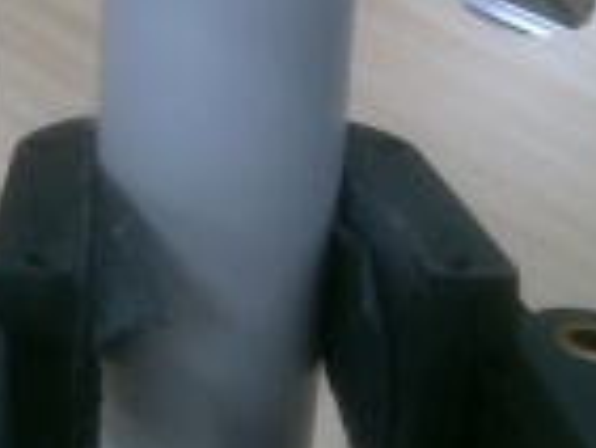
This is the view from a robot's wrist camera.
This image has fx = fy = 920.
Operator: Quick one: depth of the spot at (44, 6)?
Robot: 31.3 cm
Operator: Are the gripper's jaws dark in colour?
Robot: Yes, they are dark
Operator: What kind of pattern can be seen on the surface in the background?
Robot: Wood-like grain
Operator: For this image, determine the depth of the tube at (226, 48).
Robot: 8.1 cm
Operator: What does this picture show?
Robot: A smooth grey cylindrical object sits between the two dark jaws of a gripper, above a light wood-look surface.
